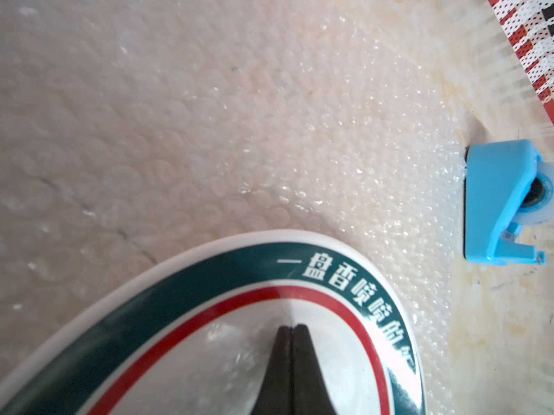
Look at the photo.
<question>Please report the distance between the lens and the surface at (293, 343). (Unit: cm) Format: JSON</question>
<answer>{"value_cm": 8.3}</answer>
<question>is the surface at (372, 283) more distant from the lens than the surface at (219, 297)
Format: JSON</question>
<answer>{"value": true}</answer>
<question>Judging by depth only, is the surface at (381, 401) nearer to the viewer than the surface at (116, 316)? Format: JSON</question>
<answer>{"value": false}</answer>
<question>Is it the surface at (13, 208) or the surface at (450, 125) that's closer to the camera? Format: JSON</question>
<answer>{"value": "surface at (13, 208)"}</answer>
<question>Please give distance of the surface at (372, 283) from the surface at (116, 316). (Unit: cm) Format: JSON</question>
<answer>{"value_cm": 10.3}</answer>
